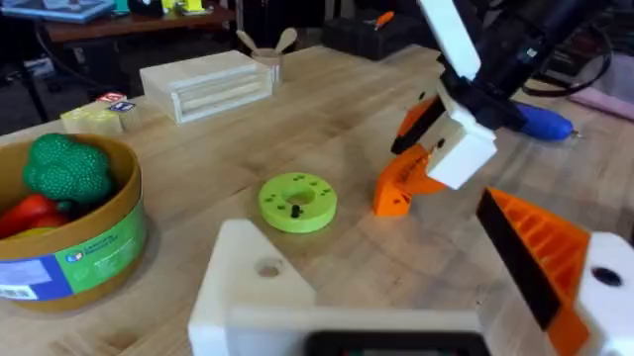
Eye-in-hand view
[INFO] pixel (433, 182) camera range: 357 mm
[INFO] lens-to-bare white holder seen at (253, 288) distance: 146 mm
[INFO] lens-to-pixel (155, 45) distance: 3173 mm
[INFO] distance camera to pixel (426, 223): 417 mm
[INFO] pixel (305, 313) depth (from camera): 129 mm
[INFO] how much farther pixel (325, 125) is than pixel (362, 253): 214 mm
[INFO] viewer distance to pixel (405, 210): 423 mm
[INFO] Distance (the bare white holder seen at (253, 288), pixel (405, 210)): 307 mm
